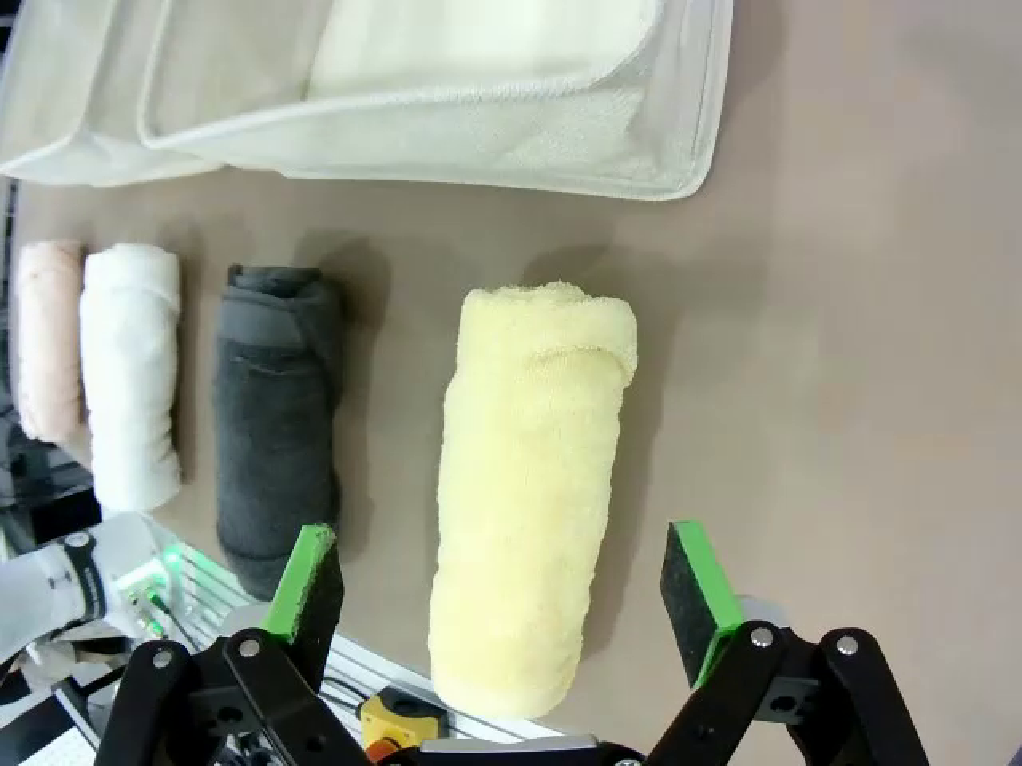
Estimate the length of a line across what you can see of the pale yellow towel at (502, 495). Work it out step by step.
Real size: about 7.7 cm
Edge pixels: (438, 484), (608, 515)
Apparent size = sqrt((608 - 438)^2 + (515 - 484)^2) = 173 px
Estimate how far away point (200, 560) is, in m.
0.68
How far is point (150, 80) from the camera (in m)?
0.25
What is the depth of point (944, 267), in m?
0.21
